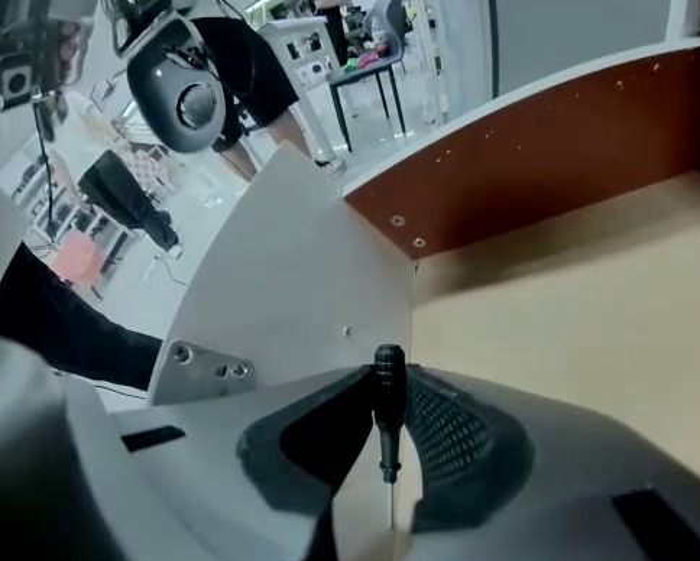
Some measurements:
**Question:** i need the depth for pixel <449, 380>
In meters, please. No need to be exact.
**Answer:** 0.09

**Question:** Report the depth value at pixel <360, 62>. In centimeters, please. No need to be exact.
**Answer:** 78

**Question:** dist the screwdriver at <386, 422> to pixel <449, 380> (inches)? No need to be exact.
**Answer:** 2

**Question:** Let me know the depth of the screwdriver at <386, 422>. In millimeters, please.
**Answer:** 109

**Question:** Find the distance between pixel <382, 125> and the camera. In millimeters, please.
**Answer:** 1212

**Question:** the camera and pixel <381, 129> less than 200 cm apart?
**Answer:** Yes

